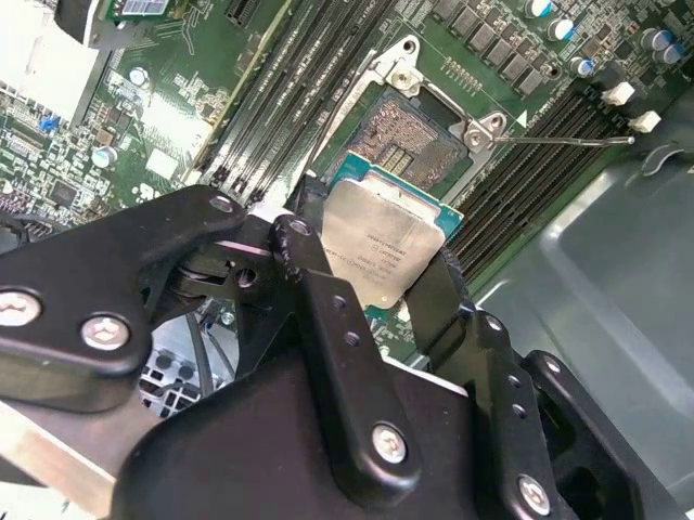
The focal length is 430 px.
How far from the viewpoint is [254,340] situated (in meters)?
0.103

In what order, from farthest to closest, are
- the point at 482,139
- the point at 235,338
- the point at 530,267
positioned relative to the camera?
the point at 235,338 → the point at 530,267 → the point at 482,139

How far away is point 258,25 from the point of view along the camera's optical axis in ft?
0.618

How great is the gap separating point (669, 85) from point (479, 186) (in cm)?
9.9

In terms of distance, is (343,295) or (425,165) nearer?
(343,295)

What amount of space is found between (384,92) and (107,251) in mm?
157

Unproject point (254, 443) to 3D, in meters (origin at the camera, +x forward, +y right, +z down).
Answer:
(0.062, -0.013, 0.027)

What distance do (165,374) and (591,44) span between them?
31.4 centimetres

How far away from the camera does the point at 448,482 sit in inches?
2.80

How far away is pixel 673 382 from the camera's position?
143 mm

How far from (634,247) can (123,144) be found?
9.71 inches

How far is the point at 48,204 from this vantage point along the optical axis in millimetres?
229

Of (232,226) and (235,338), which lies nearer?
(232,226)

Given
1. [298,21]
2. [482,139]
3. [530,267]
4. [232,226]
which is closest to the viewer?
[232,226]

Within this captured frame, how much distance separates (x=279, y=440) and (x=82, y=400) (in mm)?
28

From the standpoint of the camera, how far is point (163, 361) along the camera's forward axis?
29.9 cm

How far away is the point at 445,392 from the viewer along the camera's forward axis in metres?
0.092

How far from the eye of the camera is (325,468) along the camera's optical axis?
64 mm

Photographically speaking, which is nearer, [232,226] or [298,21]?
[232,226]

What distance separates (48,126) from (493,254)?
0.790ft

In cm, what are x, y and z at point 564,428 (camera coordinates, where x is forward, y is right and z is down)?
(10.4, 5.3, 4.2)

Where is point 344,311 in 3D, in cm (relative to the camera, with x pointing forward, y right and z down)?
(8.6, 0.0, 1.1)

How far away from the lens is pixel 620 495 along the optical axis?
0.087 metres
